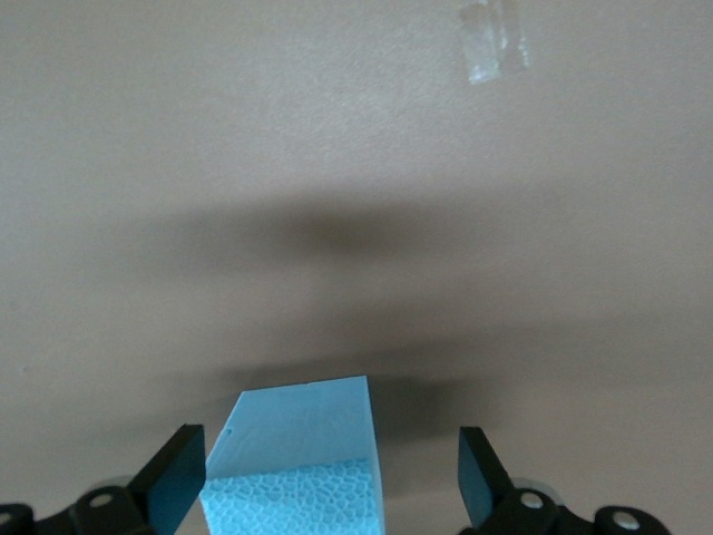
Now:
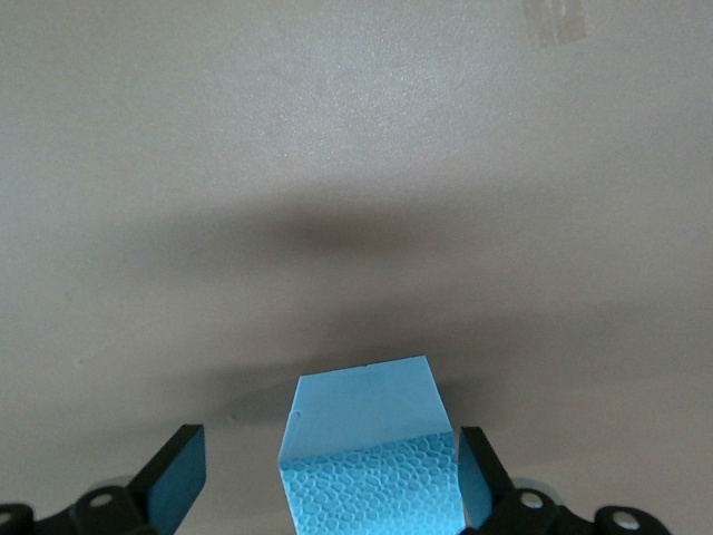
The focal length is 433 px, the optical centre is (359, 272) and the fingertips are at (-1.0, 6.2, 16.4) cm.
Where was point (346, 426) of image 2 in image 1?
[272, 446]
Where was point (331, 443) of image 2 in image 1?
[252, 463]
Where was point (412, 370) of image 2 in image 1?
[349, 391]
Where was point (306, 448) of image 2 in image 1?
[228, 468]
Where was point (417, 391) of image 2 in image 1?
[347, 414]
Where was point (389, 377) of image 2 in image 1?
[325, 397]
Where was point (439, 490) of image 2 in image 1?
[356, 515]
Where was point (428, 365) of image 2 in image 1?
[367, 386]
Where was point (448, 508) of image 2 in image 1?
[365, 532]
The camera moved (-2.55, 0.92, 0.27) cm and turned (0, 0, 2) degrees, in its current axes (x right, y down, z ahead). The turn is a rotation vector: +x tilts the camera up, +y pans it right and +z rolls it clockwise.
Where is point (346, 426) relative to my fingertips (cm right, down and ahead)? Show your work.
Match in image 1: (272, 446)
Lens distortion: small
Corrected for the turn = (272, 446) rotated by (0, 0, -2) degrees = (278, 449)
Disparity in x = 278 - 346 = -68 px
Pixels from centre = 278 - 359 = -81 px
Depth = (focal length · move right - pixels from centre · move ahead) / disparity = (433 · (-2.55) - (-81) · 0.27) / (-68) = (-1104.15 - (-21.87)) / (-68) = -1082.28 / (-68) = 15.9 cm
Right of the camera = (x - centre x) · depth / focal length = (346 - 359) · 15.9 / 433 = -0.5 cm
Down from the camera = (y - centre y) · depth / focal length = (426 - 272) · 15.9 / 433 = 5.7 cm
Offset = (right, down, depth) - fingertips = (-0.5, 5.7, 15.9) - (-1.0, 6.2, 16.4) = (0.5, -0.5, -0.5) cm
Between the fingers? yes
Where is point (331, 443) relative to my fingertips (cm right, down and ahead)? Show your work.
Match in image 1: (252, 463)
Lens distortion: small
Corrected for the turn = (252, 463) rotated by (0, 0, -2) degrees = (259, 467)
Disparity in x = 259 - 331 = -72 px
Pixels from centre = 259 - 359 = -100 px
Depth = (focal length · move right - pixels from centre · move ahead) / disparity = (433 · (-2.55) - (-100) · 0.27) / (-72) = (-1104.15 - (-27)) / (-72) = -1077.15 / (-72) = 15.0 cm
Right of the camera = (x - centre x) · depth / focal length = (331 - 359) · 15.0 / 433 = -1.0 cm
Down from the camera = (y - centre y) · depth / focal length = (443 - 272) · 15.0 / 433 = 5.9 cm
Offset = (right, down, depth) - fingertips = (-1.0, 5.9, 15.0) - (-1.0, 6.2, 16.4) = (0.0, -0.3, -1.4) cm
Between the fingers? yes
